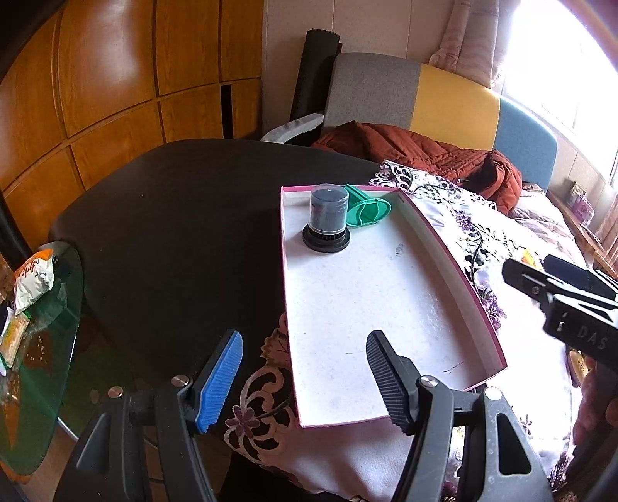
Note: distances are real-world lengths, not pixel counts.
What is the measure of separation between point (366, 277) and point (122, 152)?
86.1 cm

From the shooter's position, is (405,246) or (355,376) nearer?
(355,376)

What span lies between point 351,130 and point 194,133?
676 millimetres

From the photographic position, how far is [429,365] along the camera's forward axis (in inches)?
7.04

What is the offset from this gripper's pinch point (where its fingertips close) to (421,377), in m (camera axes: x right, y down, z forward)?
(0.044, 0.005, -0.056)

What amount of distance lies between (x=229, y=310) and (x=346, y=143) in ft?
2.457

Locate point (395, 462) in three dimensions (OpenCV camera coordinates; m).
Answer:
(0.069, 0.146, 0.126)

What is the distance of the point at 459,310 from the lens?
0.217 m

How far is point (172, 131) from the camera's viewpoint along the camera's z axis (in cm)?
73.6

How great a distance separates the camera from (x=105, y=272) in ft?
0.807

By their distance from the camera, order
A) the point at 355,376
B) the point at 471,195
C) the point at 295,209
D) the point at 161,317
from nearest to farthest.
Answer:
the point at 355,376 → the point at 161,317 → the point at 295,209 → the point at 471,195

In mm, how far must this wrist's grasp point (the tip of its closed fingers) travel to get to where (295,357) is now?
67

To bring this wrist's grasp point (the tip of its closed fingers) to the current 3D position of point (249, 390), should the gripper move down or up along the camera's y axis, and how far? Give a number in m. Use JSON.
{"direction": "down", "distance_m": 0.060}

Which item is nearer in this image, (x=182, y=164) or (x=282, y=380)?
(x=282, y=380)

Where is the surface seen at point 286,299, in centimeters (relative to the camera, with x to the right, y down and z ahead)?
(-1.4, 2.4, 19.1)

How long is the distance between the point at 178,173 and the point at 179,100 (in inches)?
23.05

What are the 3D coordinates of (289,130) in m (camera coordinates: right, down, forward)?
(-0.048, -0.460, 0.690)

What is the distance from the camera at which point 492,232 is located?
1.116ft

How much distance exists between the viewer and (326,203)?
0.239 meters

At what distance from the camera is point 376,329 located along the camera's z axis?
0.206 m

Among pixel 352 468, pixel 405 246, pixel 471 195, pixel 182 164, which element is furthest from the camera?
pixel 182 164

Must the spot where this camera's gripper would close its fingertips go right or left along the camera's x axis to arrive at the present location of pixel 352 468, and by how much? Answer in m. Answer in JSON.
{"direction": "right", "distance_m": 0.036}

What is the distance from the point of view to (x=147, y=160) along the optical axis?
1.701 feet

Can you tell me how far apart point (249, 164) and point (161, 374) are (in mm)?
422

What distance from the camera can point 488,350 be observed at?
16.7cm

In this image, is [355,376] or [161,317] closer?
[355,376]

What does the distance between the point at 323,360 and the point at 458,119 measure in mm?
1042
